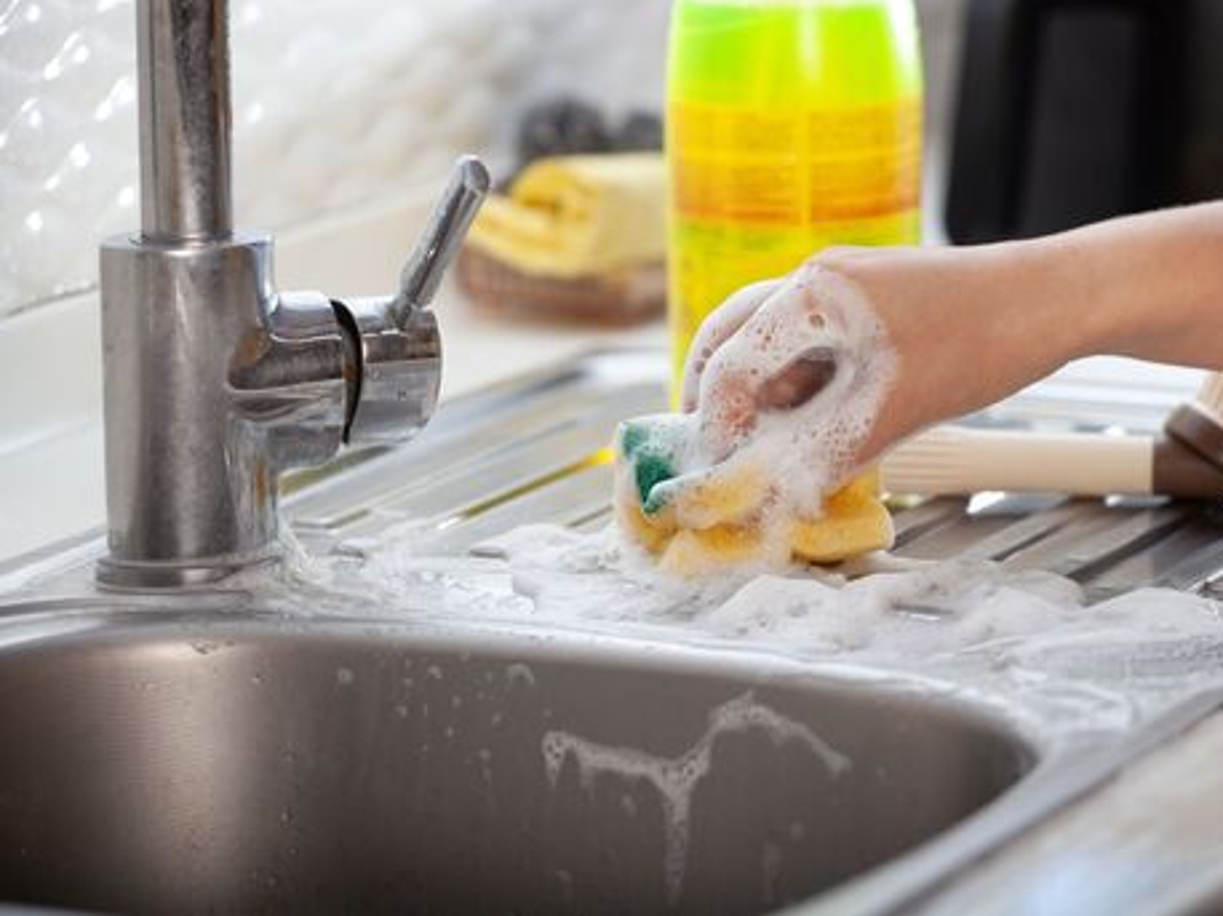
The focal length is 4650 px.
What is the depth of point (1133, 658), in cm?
155.9
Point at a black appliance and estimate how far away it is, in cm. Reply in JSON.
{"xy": [1181, 62], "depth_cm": 248.6}
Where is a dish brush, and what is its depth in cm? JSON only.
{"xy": [1106, 466], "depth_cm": 177.8}
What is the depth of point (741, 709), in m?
1.552
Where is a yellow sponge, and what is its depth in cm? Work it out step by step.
Pixel: (732, 511)
Edge pixels: (618, 487), (890, 543)
Size in pixels = sqrt((890 - 618)^2 + (543 - 487)^2) = 278 px
True size ≈ 9.9 cm
Distance = focal length * true size / size in pixels = 4650 * 9.9 / 278 = 165.6 cm
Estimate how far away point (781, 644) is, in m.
1.578
